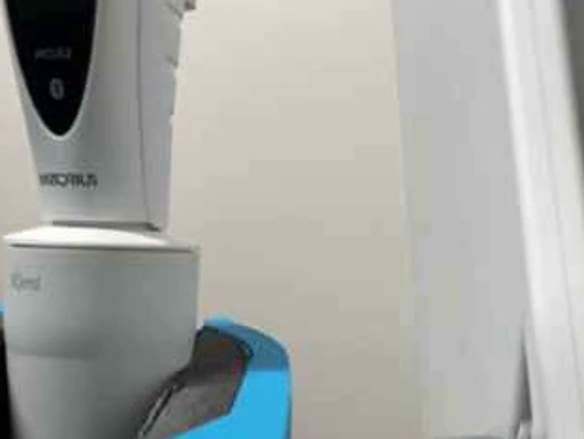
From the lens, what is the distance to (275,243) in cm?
102.4

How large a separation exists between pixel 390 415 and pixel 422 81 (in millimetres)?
577

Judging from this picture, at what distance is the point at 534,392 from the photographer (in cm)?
24.5

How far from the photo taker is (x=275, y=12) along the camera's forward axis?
3.351ft

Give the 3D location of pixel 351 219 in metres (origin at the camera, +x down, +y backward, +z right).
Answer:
(0.000, -1.007, 0.073)

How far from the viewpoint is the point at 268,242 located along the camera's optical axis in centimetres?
102.6

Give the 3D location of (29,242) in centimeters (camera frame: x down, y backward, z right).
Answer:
(0.3, -11.1, -3.4)

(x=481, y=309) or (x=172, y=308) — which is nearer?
(x=172, y=308)

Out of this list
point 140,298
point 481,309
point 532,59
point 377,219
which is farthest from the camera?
point 377,219

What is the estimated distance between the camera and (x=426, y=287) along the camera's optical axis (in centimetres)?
55.7

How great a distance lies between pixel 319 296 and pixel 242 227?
13.0cm

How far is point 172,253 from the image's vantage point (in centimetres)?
11.3

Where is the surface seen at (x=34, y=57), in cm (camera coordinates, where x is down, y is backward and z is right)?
(-2.1, -11.4, -3.3)

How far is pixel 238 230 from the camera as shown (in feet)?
3.392

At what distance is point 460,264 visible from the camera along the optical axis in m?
0.464

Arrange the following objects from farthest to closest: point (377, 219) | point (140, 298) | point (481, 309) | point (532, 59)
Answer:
point (377, 219)
point (481, 309)
point (532, 59)
point (140, 298)

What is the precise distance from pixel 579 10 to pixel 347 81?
0.704 metres

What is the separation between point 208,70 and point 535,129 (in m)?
0.827

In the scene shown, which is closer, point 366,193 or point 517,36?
point 517,36

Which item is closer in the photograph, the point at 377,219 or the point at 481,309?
the point at 481,309

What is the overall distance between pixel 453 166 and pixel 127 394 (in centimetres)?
37.0

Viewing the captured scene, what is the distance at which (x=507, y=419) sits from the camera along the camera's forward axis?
15.44 inches

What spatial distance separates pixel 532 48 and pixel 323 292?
77.4 cm
